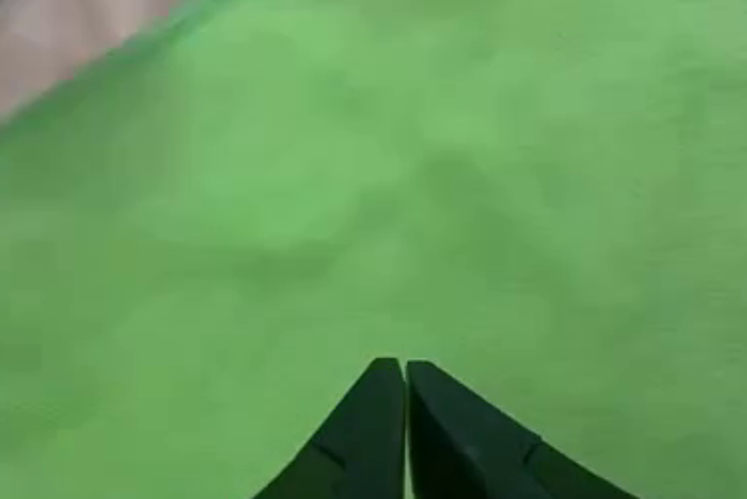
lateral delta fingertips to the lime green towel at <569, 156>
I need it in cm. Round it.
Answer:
3 cm right
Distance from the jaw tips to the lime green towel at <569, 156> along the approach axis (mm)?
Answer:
~42 mm
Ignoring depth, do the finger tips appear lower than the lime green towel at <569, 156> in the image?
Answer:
yes
